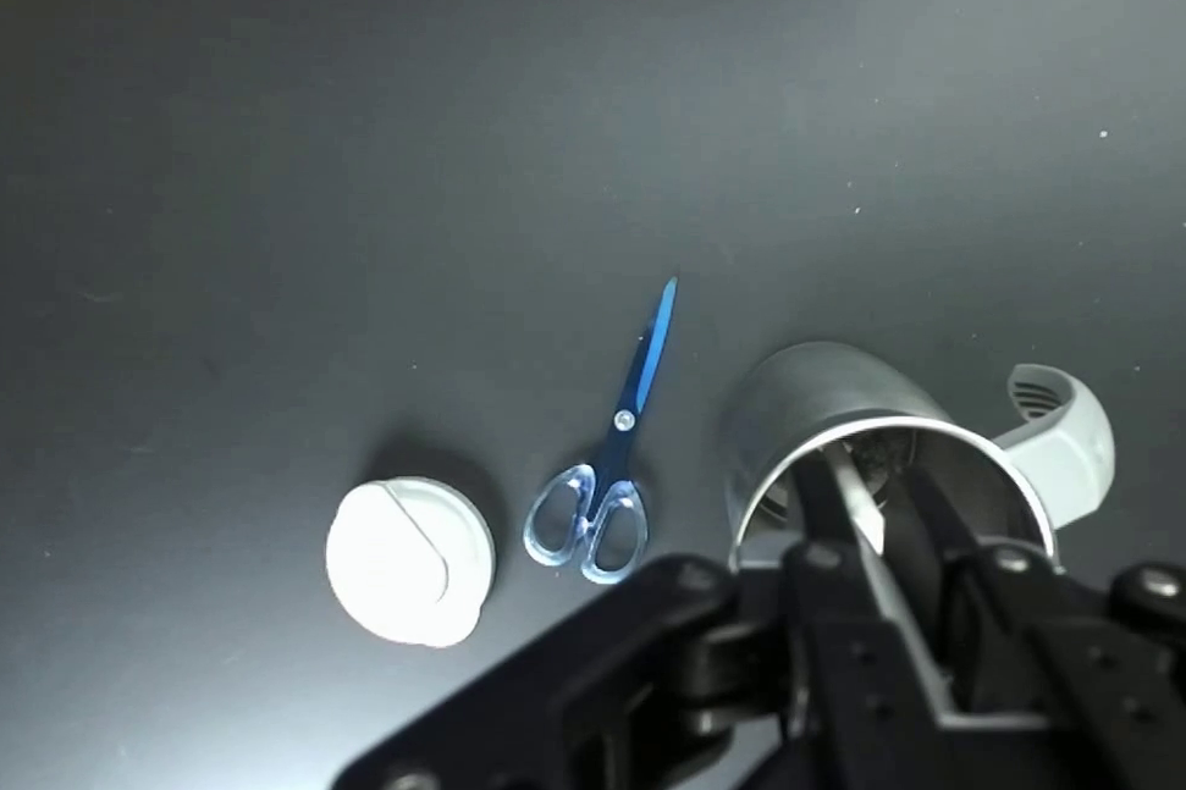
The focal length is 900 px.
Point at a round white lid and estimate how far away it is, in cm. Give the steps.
Position in the image: (409, 542)
Opposite edges: (326, 549), (492, 570)
Span in the image = sqrt((492 - 326)^2 + (570 - 549)^2) = 167 px
Actual span ≈ 8.8 cm
Depth = focal length * actual span / span in the image = 900 * 8.8 / 167 = 47.4 cm
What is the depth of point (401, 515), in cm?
46.1
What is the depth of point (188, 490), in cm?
48.3
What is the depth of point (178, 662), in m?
0.499
